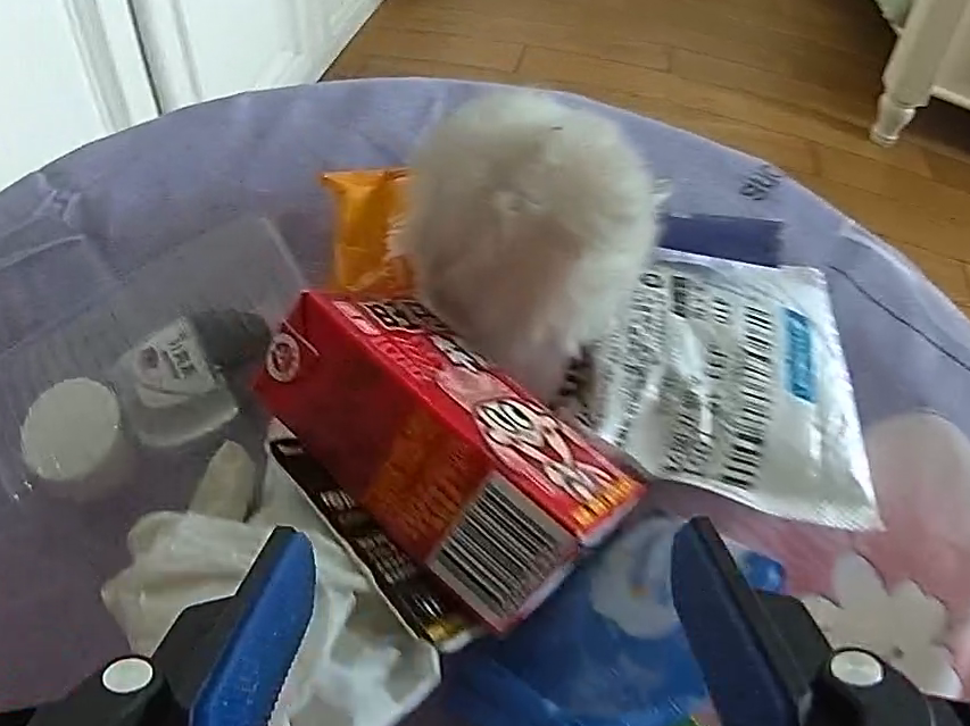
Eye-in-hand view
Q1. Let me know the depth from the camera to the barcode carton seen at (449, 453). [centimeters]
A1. Approx. 13.7 centimeters

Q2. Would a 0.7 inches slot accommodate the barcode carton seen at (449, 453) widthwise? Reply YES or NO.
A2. NO

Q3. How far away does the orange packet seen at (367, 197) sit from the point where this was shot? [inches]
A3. Approx. 8.9 inches

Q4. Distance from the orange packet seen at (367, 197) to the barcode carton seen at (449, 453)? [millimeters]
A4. Approx. 119 millimeters

